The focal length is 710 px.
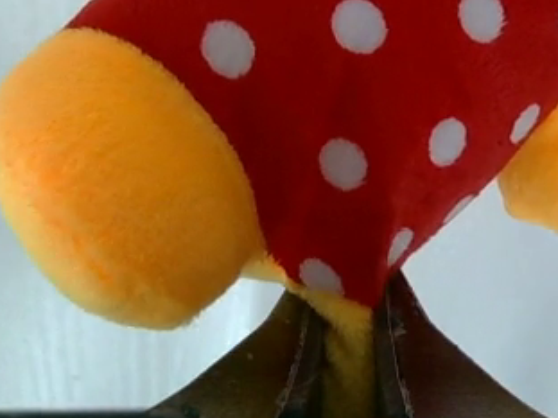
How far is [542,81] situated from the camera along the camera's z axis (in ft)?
0.349

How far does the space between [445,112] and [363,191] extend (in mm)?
17

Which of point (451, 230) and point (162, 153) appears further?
point (451, 230)

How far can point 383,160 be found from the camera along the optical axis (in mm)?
97

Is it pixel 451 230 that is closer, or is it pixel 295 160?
pixel 295 160

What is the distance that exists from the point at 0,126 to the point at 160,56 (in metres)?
0.021

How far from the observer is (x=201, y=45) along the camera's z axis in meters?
0.093

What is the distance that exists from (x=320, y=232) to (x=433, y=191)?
0.71 inches

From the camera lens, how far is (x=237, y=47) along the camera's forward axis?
0.094 metres

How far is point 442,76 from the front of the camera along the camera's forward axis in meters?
0.098

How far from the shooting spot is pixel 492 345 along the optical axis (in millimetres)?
310

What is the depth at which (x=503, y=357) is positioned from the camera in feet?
1.037

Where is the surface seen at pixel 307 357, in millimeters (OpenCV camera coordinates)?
(4, 20, 94)

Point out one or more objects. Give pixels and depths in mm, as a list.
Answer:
- orange polka-dot toy (356, 47): 95 mm

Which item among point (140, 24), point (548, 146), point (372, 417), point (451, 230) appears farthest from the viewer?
point (451, 230)

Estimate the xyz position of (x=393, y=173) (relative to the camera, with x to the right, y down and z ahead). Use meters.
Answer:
(0.016, -0.005, 0.098)

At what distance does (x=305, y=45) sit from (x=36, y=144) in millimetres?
36

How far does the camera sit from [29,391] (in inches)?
11.16
